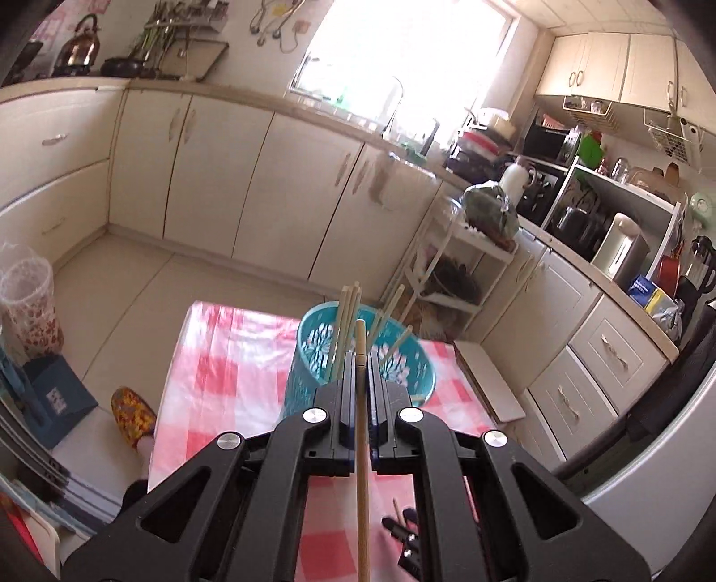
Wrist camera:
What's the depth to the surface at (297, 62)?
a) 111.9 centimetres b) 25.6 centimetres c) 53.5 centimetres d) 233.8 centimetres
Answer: a) 111.9 centimetres
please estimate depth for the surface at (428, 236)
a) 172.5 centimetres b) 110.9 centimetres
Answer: b) 110.9 centimetres
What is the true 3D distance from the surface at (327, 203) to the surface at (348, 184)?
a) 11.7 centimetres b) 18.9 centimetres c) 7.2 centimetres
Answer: a) 11.7 centimetres
